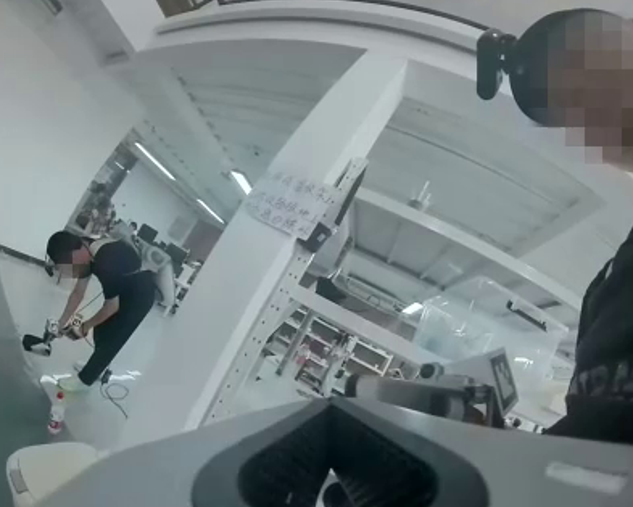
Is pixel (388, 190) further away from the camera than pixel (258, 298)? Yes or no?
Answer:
Yes
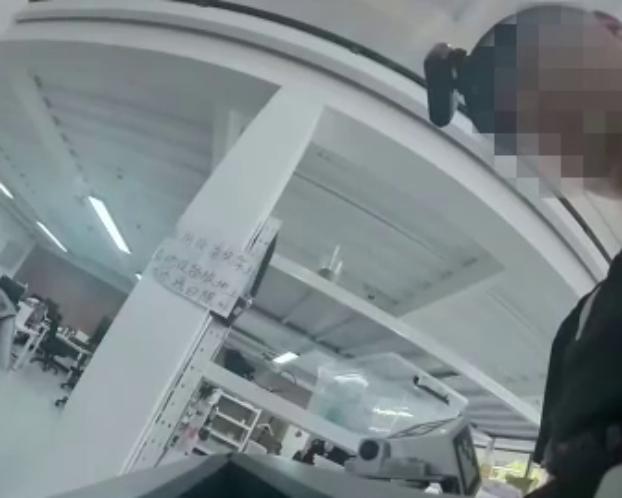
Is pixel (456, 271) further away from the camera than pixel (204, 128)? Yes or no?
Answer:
Yes
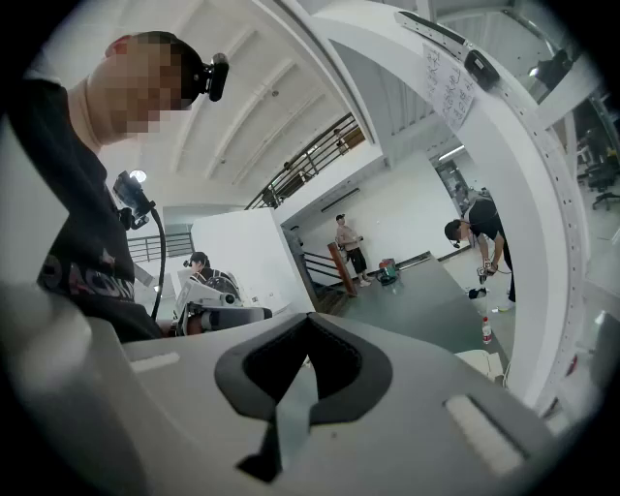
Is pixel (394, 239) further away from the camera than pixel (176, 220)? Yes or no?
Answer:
No
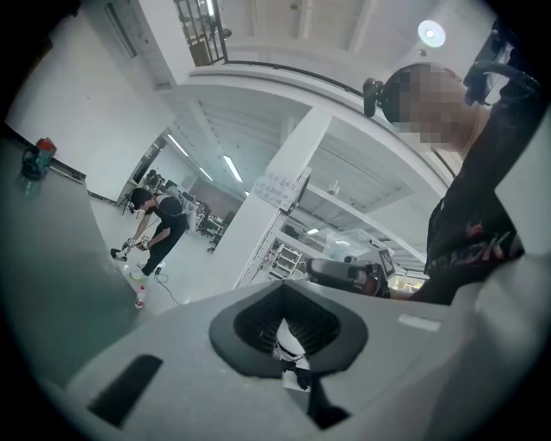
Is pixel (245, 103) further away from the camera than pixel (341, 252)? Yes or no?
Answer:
Yes
